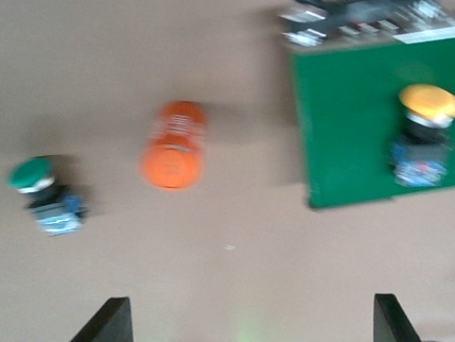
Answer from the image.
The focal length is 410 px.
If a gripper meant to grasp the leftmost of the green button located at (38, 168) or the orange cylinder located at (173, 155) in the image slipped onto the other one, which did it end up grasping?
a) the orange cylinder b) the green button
a
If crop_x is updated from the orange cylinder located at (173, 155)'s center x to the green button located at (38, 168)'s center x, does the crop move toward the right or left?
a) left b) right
a
